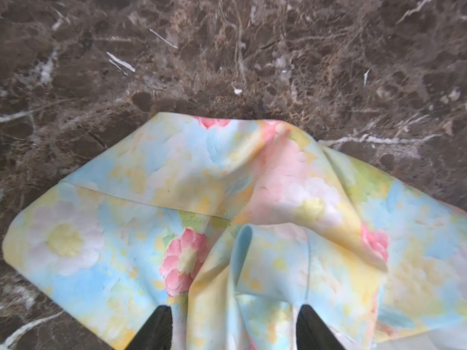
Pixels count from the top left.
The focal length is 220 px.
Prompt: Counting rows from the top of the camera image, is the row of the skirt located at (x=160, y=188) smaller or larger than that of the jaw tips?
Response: smaller

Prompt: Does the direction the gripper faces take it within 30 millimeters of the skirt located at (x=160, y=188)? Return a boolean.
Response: false

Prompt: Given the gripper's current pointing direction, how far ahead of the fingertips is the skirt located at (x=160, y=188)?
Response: about 3.7 inches

